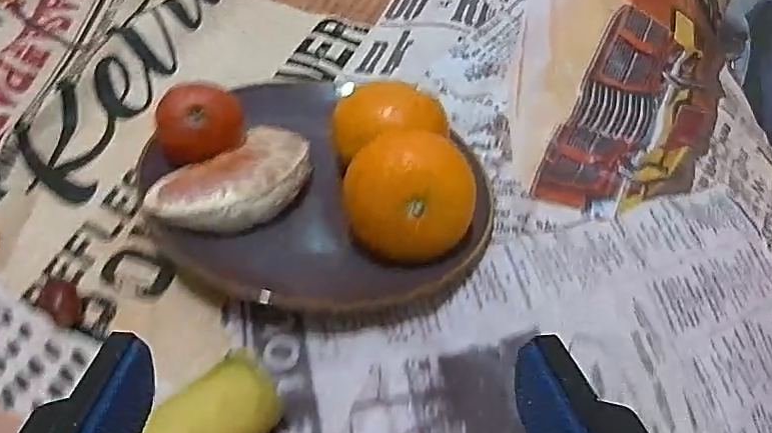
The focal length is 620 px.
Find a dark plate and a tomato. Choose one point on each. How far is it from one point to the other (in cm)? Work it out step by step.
Dark plate: pixel (307, 271), depth ≈ 29.6 cm
Tomato: pixel (199, 123), depth ≈ 32.2 cm
Difference across the image ≈ 9.5 cm
Depth difference = 32.2 − 29.6 = 2.6 cm
Straight-line distance = √(difference across the image² + depth difference²) = √(9.5² + 2.6²) = 9.8 cm
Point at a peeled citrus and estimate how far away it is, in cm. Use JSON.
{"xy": [232, 181], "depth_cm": 31.0}
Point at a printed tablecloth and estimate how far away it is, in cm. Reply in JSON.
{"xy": [650, 311], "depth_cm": 28.3}
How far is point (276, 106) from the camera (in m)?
0.393
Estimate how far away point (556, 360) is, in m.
0.098
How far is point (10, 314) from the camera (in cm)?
27.9
